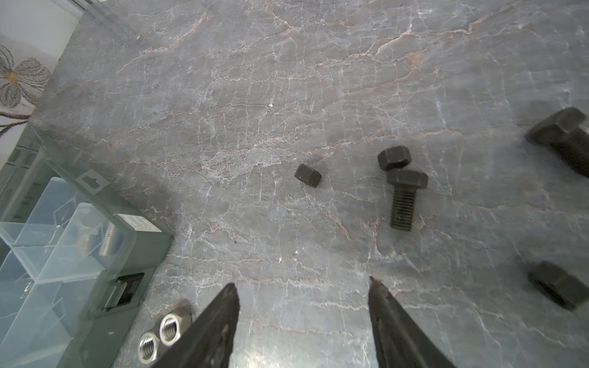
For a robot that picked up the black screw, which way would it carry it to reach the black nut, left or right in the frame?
left
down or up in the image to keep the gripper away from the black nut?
down
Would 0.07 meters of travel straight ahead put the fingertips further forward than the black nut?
no
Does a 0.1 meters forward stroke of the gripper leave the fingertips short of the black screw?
no
